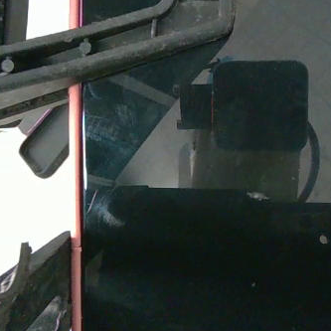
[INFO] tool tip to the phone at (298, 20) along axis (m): 0.016
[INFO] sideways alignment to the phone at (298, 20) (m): 0.015 right
